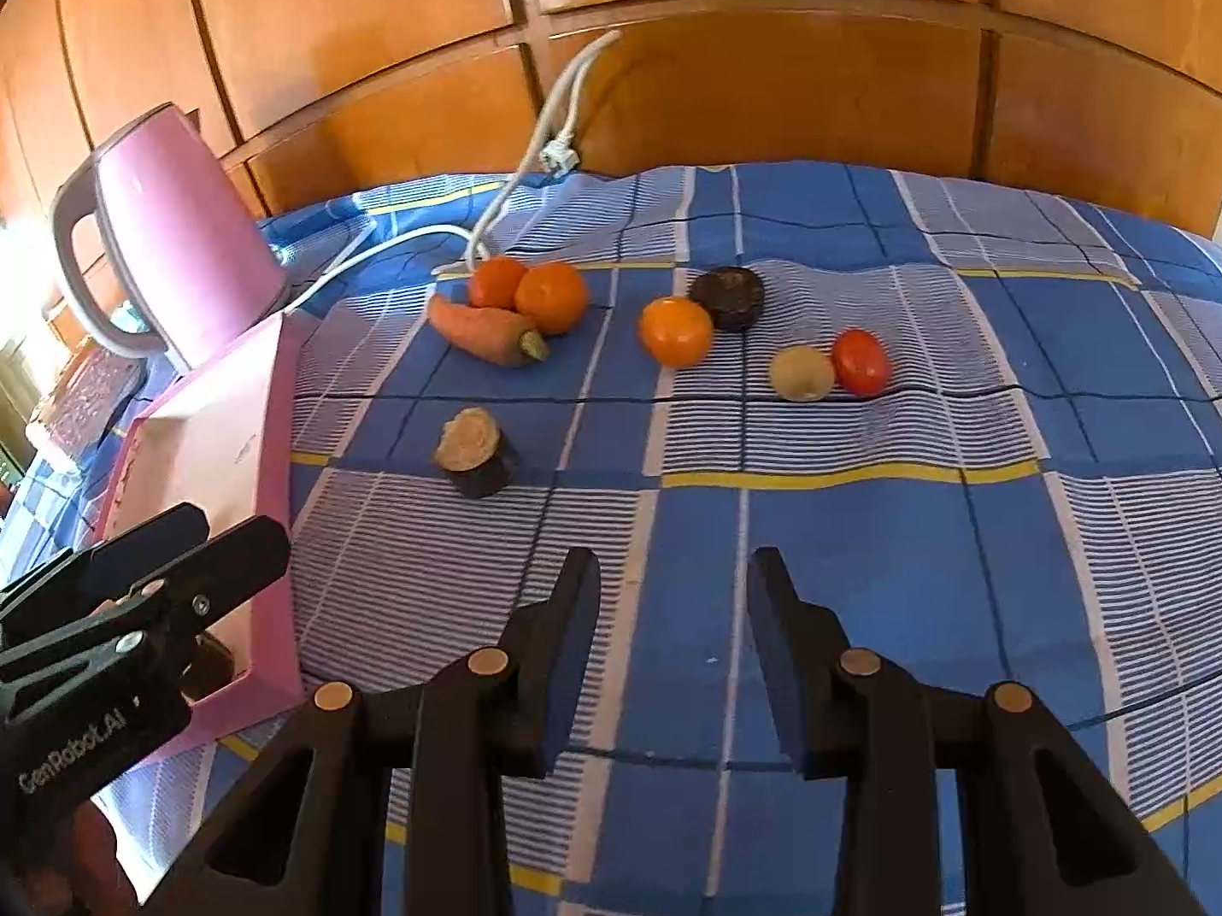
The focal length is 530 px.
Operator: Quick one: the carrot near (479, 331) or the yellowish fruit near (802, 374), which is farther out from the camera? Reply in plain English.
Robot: Looks like the carrot.
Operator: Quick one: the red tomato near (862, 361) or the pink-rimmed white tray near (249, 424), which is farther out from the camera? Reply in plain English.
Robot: Looks like the pink-rimmed white tray.
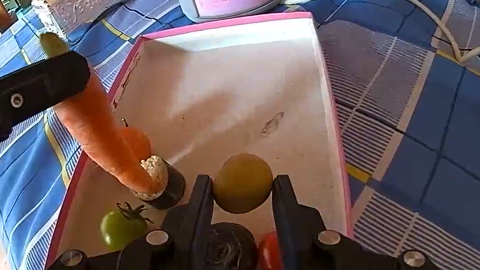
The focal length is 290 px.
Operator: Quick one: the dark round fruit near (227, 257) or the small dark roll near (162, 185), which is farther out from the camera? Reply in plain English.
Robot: Looks like the small dark roll.
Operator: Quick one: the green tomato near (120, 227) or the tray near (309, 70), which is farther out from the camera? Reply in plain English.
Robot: Looks like the tray.
